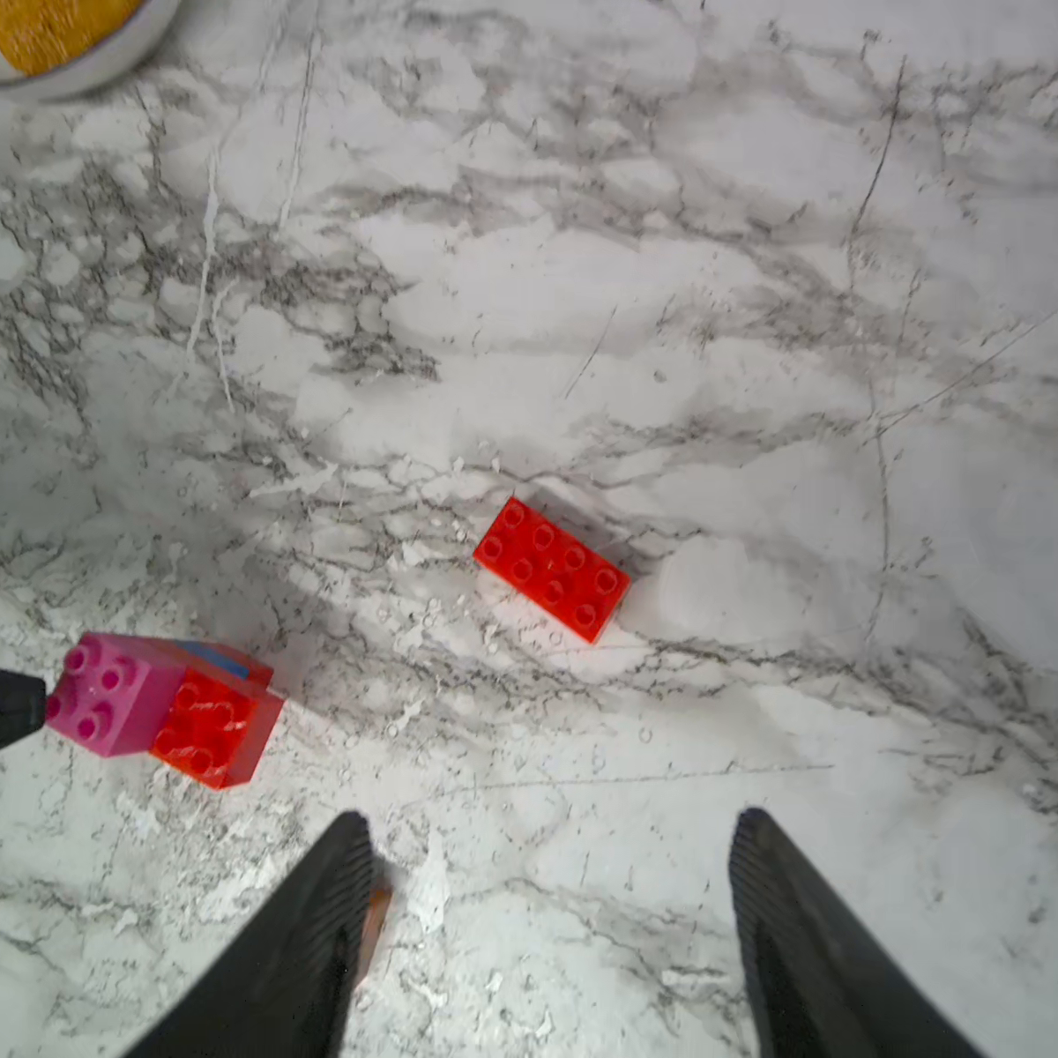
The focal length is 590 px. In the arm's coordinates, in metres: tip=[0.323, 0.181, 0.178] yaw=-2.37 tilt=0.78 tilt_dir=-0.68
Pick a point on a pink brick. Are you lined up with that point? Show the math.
Pink brick: at (107, 707)
Spot straight below the gripper: (603, 769)
Offset right in the image ≈ -0.169 m
Offset up in the image ≈ 0.020 m
Image right, in the arm's axes = (cos(yaw), sin(yaw)) = (cos(-2.37), sin(-2.37)) = (-0.717, -0.697)
Image up, in the arm's axes = (-sin(yaw), cos(yaw)) = (0.697, -0.717)
Move = offset right * image right + offset up * image up = -0.169 * (-0.717, -0.697) + 0.020 * (0.697, -0.717) = (0.135, 0.103) m
Goal = tip + move = (0.323, 0.181) + (0.135, 0.103) = (0.458, 0.284) m
Length of the move = sqrt(0.135^2 + 0.103^2) = 0.170 m
Lined up (within 0.02 m)? 0.170 >= 0.02, so no
